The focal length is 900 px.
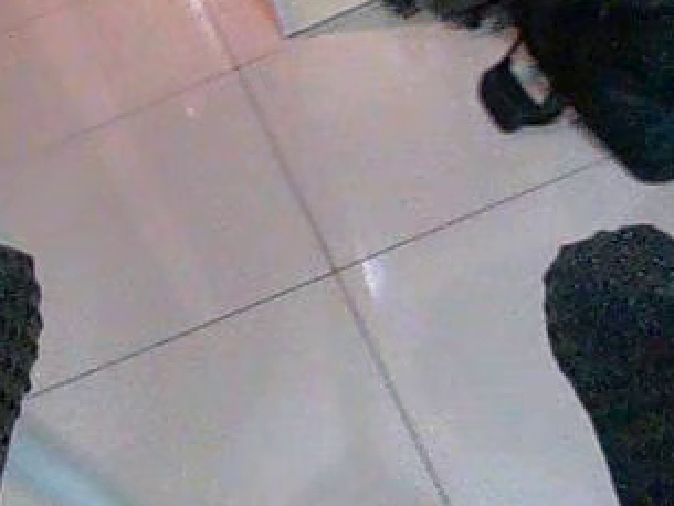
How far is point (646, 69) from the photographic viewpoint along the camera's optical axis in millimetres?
920

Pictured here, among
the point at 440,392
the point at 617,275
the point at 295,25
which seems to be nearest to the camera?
the point at 617,275

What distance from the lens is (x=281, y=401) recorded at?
949 mm

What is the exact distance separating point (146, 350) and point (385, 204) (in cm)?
33.7

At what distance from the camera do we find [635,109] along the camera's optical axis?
3.154 ft

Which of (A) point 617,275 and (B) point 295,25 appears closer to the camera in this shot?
(A) point 617,275

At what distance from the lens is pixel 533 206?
1.031m

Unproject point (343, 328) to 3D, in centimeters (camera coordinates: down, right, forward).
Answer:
(8.1, 0.4, 98.9)

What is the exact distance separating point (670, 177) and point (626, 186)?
45mm

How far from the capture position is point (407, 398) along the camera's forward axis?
2.998 ft

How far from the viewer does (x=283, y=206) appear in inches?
45.01

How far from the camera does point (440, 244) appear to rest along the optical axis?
1.031 metres

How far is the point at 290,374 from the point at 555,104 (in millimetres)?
464

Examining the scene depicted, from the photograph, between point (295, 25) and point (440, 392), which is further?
point (295, 25)

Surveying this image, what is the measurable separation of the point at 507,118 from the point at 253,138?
358 mm

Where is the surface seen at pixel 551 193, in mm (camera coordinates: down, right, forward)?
(-69, 239, 1036)

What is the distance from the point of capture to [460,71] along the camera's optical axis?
1.231 meters

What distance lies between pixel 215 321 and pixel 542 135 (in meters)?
0.453

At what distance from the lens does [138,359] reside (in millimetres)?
1037

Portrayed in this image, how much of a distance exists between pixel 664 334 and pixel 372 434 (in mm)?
830

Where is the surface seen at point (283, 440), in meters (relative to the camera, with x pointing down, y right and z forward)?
(0.190, -0.056, 0.918)

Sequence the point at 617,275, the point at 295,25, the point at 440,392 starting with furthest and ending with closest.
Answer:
the point at 295,25, the point at 440,392, the point at 617,275
